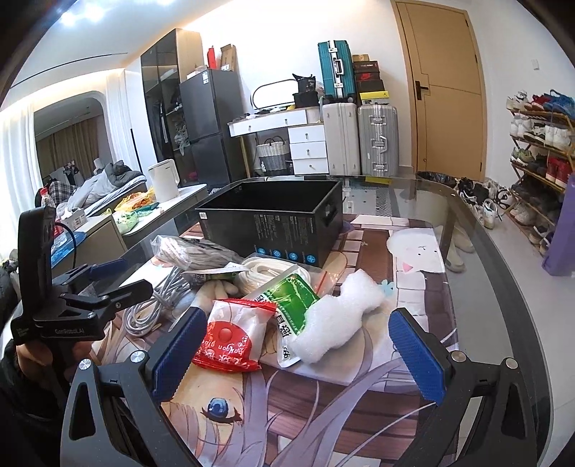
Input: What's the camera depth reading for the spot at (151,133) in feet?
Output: About 7.3 ft.
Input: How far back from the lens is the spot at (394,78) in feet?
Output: 5.2 ft from the camera.
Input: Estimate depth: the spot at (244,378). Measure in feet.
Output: Roughly 0.5 ft from the viewpoint.
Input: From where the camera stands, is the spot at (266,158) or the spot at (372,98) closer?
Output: The spot at (372,98).
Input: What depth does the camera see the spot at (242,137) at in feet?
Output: Its depth is about 7.2 ft.
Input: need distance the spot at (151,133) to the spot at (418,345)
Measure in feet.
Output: Around 11.2 ft, point to point.
